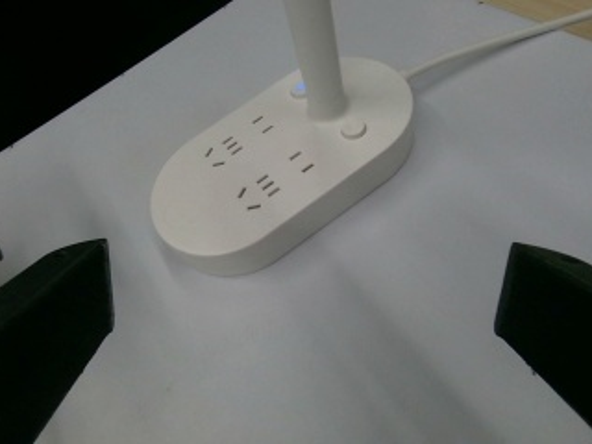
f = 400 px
**Question:** Can you tell me whether point (30,365) or the round button at (352,130) is closer to the camera?
**Answer:** point (30,365)

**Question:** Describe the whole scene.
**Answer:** A white device with power sockets and buttons on its base sits on a pale tabletop, with an upright post rising from it and a white cable running off behind. Two dark gripper fingers show at the left and right edges, and the area at the top left is black.

**Question:** For my depth test, please say which of point (578,343) and point (245,217) is the farther object.
**Answer:** point (245,217)

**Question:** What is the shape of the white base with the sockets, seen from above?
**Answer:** An elongated oval with rounded ends

**Question:** Now find how far point (578,343) is from the round button at (352,130). Give it in millimeters.
**Answer:** 182

**Question:** Please report the distance between the lens and point (537,56). Give it in millimeters.
**Answer:** 285

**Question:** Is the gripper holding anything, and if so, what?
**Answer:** No, the gripper's dark jaws are open and hold nothing.

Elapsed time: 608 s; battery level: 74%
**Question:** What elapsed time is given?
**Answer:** 608 s

